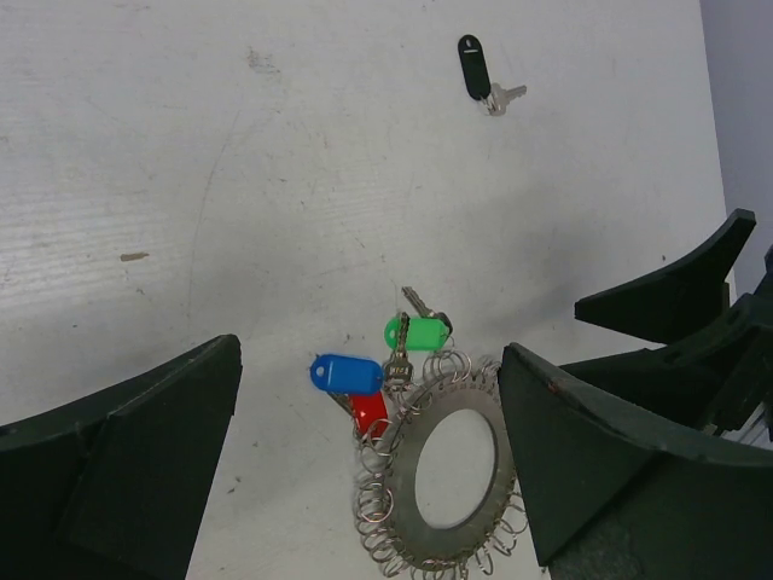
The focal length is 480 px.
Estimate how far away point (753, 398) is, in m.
0.239
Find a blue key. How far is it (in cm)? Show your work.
Position in the image: (336, 373)
Opposite edges: (310, 370), (382, 379)
Size in pixels = sqrt((382 - 310)^2 + (379 - 370)^2) = 73 px
True size: about 4.7 cm
Distance = focal length * true size / size in pixels = 480 * 4.7 / 73 = 30.9 cm
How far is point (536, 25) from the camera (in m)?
0.410
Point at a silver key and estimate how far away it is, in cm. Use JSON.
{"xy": [408, 293], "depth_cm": 32.4}
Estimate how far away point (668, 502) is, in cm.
6.0
